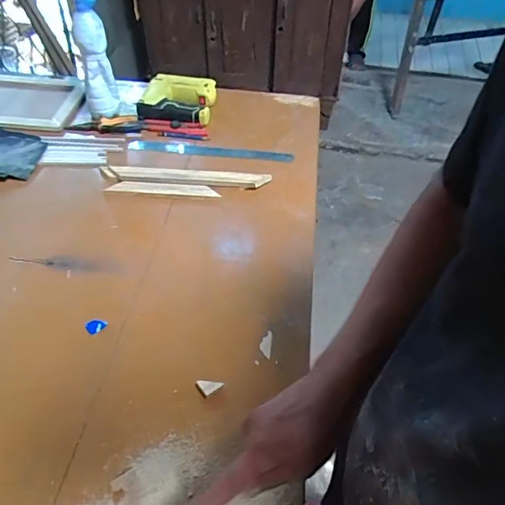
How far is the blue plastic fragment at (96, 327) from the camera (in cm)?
61.3
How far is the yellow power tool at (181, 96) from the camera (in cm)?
98.8
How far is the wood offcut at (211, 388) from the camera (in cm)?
55.3
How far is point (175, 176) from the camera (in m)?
0.832
